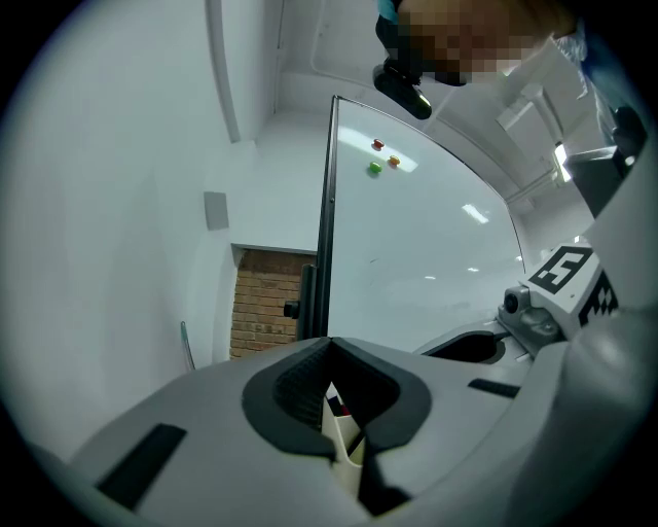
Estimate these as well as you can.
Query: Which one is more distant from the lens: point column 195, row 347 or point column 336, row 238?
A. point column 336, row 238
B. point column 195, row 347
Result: B. point column 195, row 347
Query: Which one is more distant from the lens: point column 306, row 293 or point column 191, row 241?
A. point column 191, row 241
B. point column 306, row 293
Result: A. point column 191, row 241
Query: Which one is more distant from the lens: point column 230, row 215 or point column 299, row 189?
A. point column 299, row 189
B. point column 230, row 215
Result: A. point column 299, row 189
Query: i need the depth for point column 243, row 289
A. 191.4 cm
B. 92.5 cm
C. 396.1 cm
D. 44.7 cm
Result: B. 92.5 cm
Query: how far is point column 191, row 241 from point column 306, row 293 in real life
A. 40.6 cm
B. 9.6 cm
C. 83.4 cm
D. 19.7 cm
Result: C. 83.4 cm
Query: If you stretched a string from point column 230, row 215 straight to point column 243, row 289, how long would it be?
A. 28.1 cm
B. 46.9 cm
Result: B. 46.9 cm
